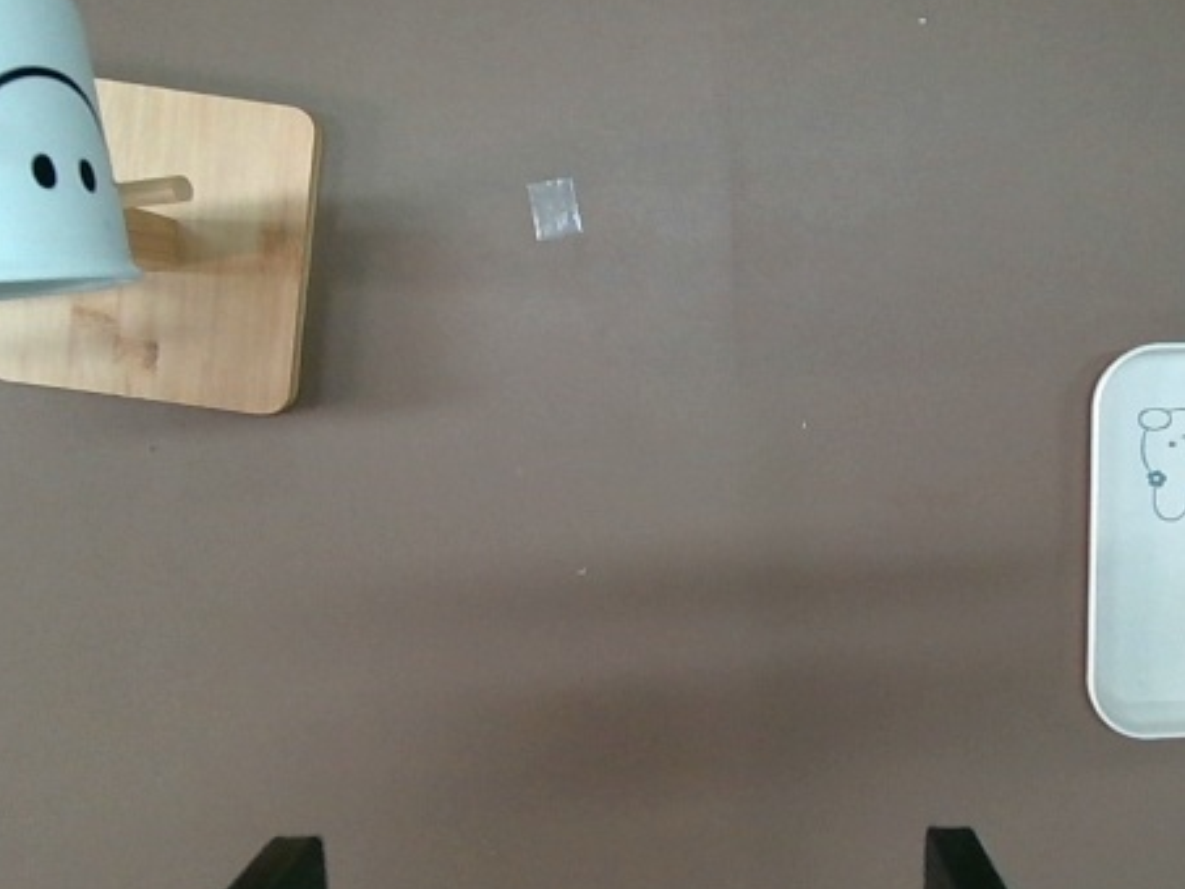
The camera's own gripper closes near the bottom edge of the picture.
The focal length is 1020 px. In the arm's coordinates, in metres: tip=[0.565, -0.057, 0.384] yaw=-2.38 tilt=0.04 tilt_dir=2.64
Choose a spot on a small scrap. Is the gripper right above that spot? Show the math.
Small scrap: pixel (553, 213)
Going straight down, the gripper lands at: (670, 498)
Gap right in the image ≈ -0.059 m
Gap up in the image ≈ 0.153 m
Image right, in the arm's axes = (cos(yaw), sin(yaw)) = (cos(-2.38), sin(-2.38)) = (-0.724, -0.690)
Image up, in the arm's axes = (-sin(yaw), cos(yaw)) = (0.690, -0.724)
Move = gap right × image right + gap up × image up = -0.059 × (-0.724, -0.690) + 0.153 × (0.690, -0.724) = (0.148, -0.070) m
Goal = tip + move = (0.565, -0.057) + (0.148, -0.070) = (0.713, -0.127) m
Distance to move = √(0.148² + (-0.070)²) = 0.164 m
Lined up (within 0.02 m)? 0.164 ≥ 0.02, so no
